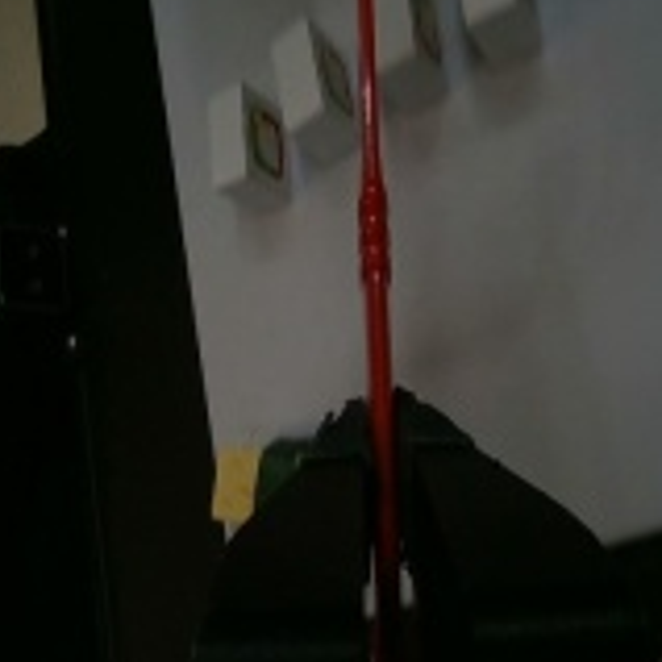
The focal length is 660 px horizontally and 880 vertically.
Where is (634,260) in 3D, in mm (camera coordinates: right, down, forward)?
(117, -20, 249)

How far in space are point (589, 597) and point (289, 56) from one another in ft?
0.868

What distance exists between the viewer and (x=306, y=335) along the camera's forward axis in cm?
32.7

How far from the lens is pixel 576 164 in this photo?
26.5 centimetres

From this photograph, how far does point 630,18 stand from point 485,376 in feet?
0.402

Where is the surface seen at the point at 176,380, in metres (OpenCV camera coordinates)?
(-0.087, 0.021, 0.370)

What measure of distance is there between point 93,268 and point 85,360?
0.146 ft

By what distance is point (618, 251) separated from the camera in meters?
0.253

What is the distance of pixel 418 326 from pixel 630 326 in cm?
8.9

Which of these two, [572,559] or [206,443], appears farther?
[206,443]

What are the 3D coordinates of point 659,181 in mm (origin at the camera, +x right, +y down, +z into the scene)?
(126, -43, 248)

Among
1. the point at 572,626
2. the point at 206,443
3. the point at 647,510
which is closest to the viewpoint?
the point at 572,626

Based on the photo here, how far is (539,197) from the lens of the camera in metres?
0.272

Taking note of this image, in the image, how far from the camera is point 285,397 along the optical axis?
0.328 m

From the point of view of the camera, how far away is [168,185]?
39.3 centimetres

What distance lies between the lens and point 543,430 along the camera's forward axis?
0.259 m

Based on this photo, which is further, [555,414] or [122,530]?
[122,530]

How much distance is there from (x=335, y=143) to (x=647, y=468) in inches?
6.81

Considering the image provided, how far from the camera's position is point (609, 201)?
257 mm

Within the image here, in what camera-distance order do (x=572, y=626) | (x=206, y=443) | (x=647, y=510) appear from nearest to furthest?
(x=572, y=626) → (x=647, y=510) → (x=206, y=443)

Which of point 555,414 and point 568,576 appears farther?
point 555,414

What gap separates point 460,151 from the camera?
29.4cm
